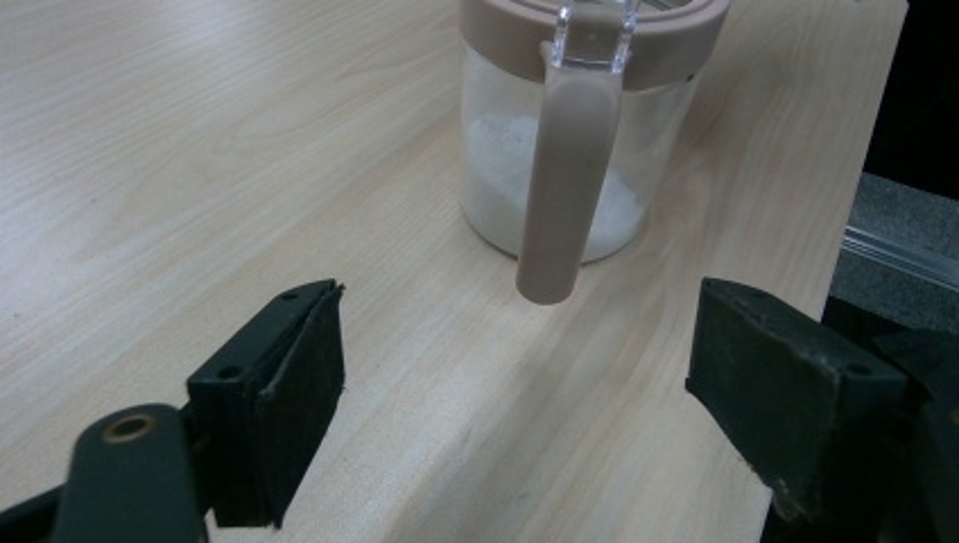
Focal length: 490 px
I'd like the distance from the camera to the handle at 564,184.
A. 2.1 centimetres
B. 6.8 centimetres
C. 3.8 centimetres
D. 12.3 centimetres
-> D.
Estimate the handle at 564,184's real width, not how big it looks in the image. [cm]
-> 1.8 centimetres.
